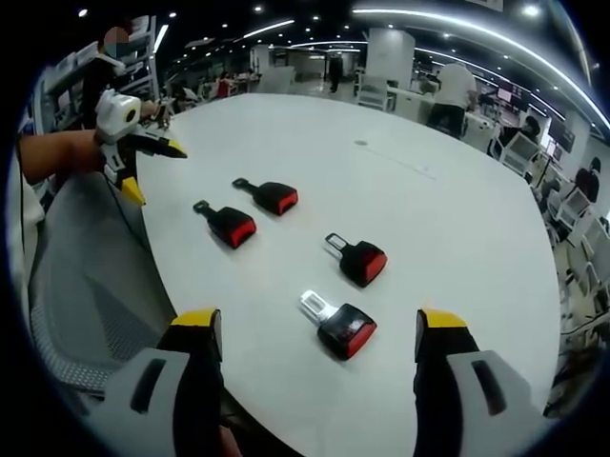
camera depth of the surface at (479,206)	422 millimeters.
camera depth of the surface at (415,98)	1987 millimeters.
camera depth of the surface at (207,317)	73 millimeters.
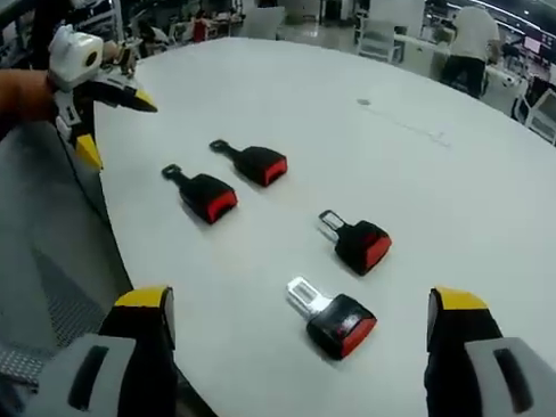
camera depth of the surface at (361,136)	465 millimeters.
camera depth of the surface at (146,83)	832 millimeters.
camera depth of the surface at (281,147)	427 millimeters.
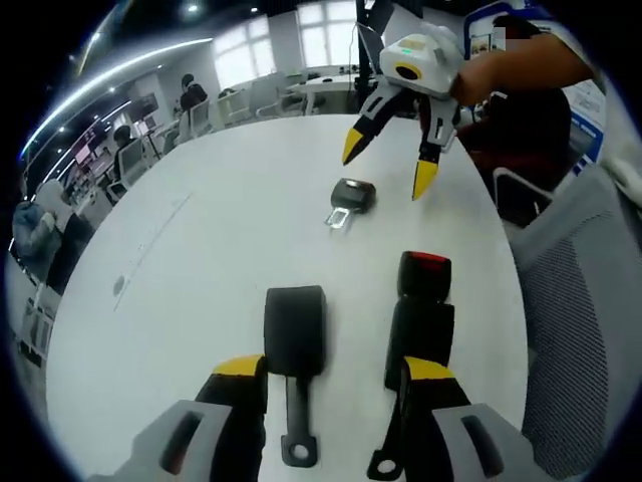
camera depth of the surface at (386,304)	183 millimeters.
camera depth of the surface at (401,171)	320 millimeters.
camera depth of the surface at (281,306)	154 millimeters.
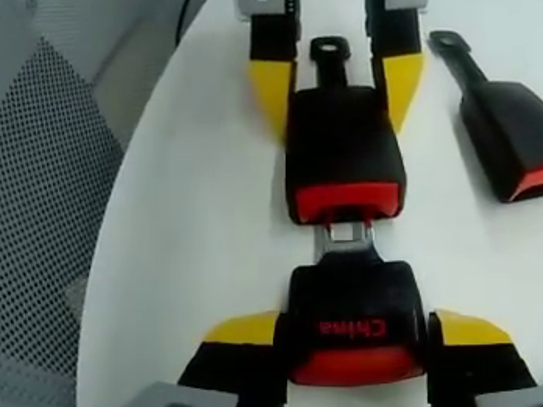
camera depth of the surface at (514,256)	128 millimeters.
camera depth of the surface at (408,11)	127 millimeters.
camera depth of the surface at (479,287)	125 millimeters.
